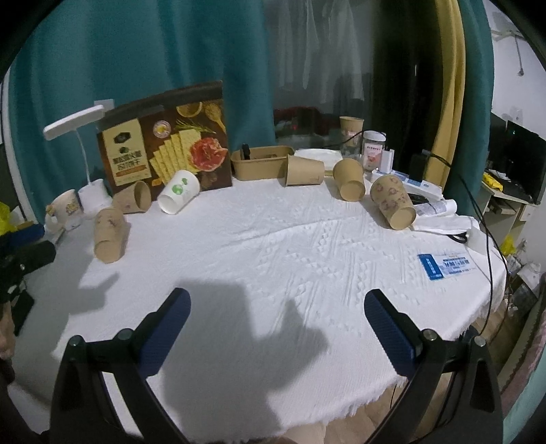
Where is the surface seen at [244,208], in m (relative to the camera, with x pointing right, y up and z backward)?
(-0.063, 0.041, -0.419)

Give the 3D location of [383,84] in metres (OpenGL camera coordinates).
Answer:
(0.596, 0.800, -0.848)

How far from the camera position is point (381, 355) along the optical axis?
0.561ft

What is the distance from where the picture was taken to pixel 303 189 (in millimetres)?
476

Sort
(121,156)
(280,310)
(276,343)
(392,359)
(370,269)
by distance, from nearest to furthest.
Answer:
(392,359)
(276,343)
(280,310)
(370,269)
(121,156)

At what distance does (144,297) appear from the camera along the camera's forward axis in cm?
24.0

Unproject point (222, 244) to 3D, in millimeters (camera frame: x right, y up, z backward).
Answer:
(-87, -25, -332)

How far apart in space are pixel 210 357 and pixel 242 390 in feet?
0.161

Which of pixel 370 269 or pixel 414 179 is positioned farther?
pixel 414 179

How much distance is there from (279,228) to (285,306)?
0.155m

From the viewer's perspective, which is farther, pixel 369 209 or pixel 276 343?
pixel 369 209

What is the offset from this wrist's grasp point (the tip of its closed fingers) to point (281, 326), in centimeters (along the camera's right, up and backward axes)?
(0.5, -7.1, -8.4)

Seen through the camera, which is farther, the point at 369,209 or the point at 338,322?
the point at 369,209

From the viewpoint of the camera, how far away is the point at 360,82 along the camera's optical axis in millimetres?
1006

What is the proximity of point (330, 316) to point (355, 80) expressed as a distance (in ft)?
4.529

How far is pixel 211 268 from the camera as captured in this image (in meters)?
0.288

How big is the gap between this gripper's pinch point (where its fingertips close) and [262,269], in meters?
0.157

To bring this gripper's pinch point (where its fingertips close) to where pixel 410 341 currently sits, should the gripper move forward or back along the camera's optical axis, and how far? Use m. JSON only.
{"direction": "back", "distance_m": 0.069}

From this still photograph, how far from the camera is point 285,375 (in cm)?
16.7

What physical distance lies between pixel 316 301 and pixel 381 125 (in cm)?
114.6

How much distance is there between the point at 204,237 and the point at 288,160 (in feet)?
0.804

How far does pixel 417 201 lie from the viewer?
39.0 cm

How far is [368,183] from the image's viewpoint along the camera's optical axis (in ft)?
1.597

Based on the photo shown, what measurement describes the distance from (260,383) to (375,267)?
0.212 m

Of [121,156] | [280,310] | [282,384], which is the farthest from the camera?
[121,156]

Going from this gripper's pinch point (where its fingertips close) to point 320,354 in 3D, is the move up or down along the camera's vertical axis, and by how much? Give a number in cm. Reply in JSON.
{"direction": "down", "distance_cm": 9.1}

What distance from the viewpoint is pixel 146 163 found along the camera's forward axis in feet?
1.374
